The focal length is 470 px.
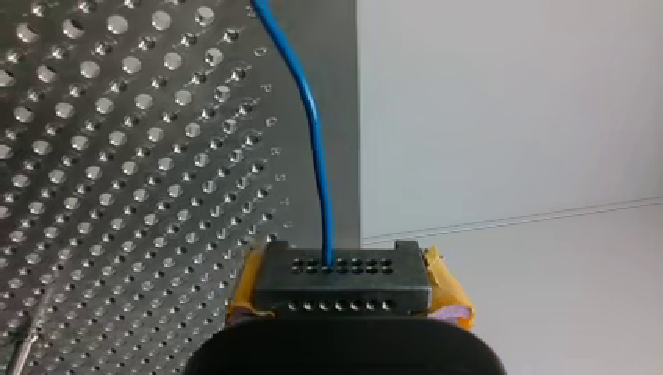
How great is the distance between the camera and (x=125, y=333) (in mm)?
365

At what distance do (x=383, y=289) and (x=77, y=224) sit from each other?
0.250 m

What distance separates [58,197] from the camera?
0.276 metres

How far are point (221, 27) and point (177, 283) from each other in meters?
0.191

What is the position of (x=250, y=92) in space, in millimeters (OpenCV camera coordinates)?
(-44, -57, 251)

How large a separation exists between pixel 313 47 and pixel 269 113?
4.4 cm

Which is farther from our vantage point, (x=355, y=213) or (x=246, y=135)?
(x=355, y=213)

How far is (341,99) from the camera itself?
0.260m

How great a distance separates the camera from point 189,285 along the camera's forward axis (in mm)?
340

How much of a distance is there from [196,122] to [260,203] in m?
0.068

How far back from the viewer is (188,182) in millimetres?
282

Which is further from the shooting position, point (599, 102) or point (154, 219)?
point (599, 102)

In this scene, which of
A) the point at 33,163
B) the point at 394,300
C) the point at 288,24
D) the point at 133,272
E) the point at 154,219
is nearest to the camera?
the point at 394,300

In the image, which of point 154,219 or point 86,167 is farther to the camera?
point 154,219

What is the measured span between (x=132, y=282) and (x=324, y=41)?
8.41 inches

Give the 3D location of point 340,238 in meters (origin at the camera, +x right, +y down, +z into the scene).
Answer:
(0.005, 0.026, 0.331)

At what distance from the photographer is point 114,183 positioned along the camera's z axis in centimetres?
27.8

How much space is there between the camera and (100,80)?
235mm

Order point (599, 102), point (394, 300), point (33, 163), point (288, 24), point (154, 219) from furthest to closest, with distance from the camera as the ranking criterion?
point (599, 102)
point (154, 219)
point (33, 163)
point (288, 24)
point (394, 300)

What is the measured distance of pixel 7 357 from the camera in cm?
36.3

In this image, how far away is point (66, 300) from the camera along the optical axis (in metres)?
0.332

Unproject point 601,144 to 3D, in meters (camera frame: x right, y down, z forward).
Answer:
(0.401, -0.084, 0.709)

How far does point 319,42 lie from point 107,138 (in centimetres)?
12.6
